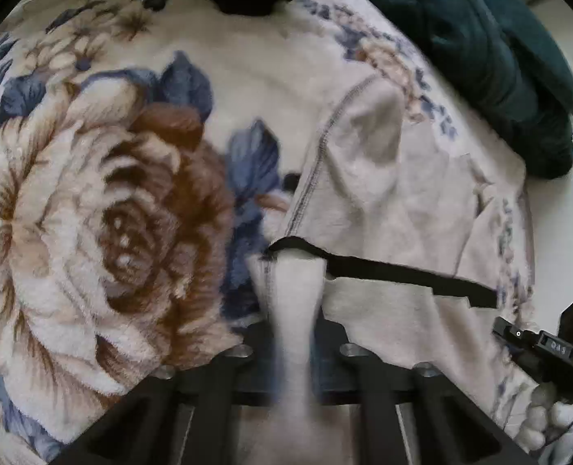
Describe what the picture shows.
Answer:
A dark gripper is over a pale garment with a black band, which lies on a blanket patterned with large flowers, with dark green fabric in the upper right.
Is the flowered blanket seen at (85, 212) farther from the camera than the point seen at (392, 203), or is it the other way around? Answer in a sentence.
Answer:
The point seen at (392, 203), it's more distant.
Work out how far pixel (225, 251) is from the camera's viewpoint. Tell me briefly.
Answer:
4.6 inches from the camera.
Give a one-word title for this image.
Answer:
Laundry
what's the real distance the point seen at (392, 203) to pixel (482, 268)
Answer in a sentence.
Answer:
My estimate is 7.1 inches.
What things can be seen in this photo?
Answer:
A pale garment with a black band, a floral blanket, dark green fabric, dark gripper jaws and part of another robot gripper are in view.
